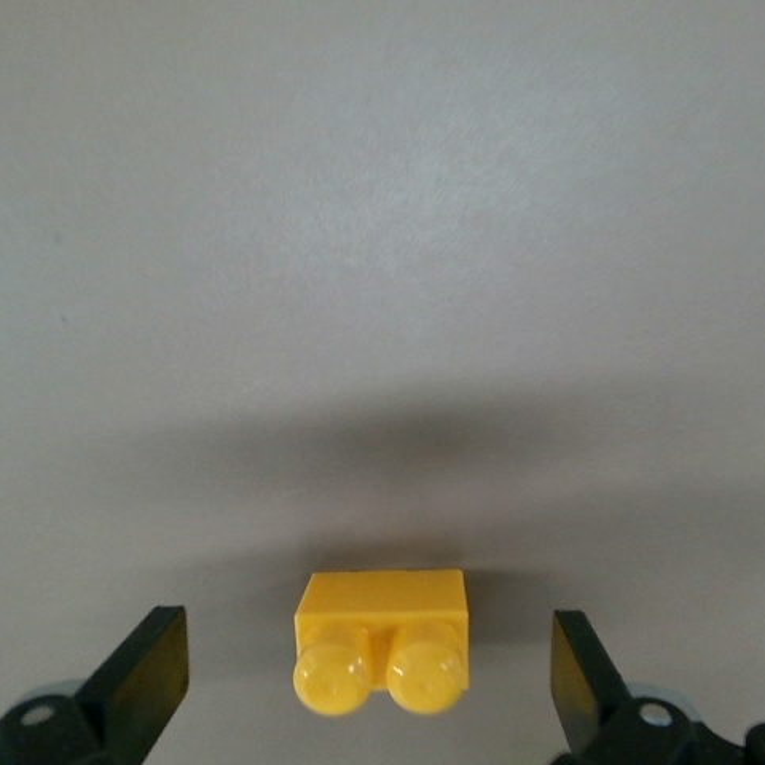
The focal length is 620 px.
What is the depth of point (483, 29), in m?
0.228
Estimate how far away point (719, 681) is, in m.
0.261
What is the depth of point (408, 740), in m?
0.266
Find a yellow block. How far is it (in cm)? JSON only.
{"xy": [376, 630], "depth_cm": 21.9}
